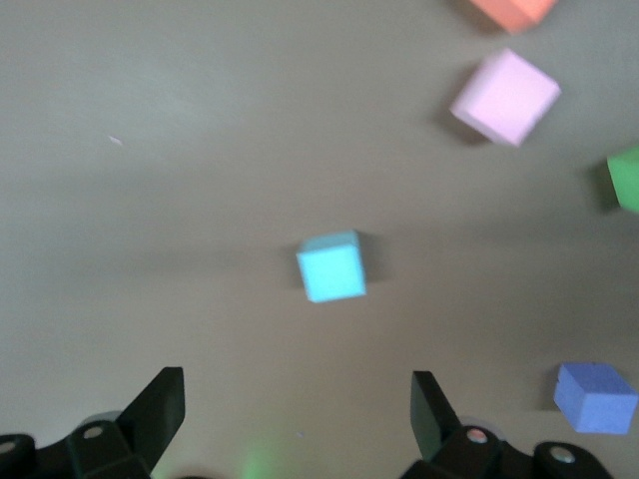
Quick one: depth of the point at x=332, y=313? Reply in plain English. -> Around 51.0cm.
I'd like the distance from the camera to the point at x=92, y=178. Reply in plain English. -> About 47.5cm from the camera.
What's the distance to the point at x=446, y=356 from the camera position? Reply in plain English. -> Looks like 51.6cm.
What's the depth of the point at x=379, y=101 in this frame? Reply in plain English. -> It's 42.1cm away.
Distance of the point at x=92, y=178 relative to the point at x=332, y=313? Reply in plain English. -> They're about 34.7cm apart.
